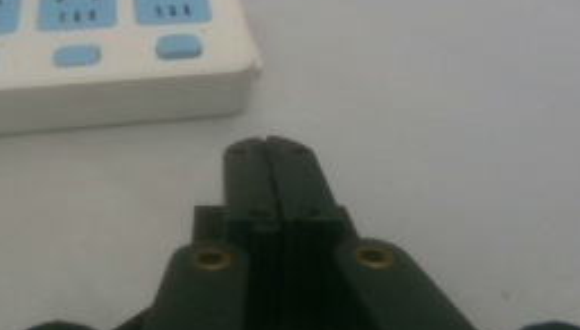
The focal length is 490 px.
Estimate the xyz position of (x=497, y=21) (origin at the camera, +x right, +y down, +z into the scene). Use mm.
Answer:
(118, -83, 299)

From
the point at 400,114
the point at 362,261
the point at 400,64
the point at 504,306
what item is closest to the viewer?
the point at 362,261

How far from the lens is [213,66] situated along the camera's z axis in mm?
199

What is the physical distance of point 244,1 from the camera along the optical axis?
27.4 cm

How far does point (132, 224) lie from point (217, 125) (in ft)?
0.199

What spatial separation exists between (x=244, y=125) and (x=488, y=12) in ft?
0.574

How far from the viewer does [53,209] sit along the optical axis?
0.179 metres

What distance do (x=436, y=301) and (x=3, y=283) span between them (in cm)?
15.3

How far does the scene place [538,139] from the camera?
9.74 inches

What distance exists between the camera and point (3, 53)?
0.182m

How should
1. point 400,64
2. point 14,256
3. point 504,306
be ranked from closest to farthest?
point 14,256, point 504,306, point 400,64

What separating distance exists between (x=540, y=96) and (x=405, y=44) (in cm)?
7.1

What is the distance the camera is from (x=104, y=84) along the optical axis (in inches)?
7.30

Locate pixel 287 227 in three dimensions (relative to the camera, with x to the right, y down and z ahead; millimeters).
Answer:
(-1, 10, 78)

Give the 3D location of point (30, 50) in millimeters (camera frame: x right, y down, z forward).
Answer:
(-106, -46, 185)

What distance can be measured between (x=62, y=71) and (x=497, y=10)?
0.823 feet

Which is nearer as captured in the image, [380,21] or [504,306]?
[504,306]

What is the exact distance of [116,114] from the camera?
200 millimetres

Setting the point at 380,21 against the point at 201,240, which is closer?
the point at 201,240

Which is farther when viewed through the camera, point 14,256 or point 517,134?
point 517,134

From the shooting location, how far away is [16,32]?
7.48 inches

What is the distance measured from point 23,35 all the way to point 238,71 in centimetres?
9.1

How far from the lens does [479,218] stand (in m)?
0.214
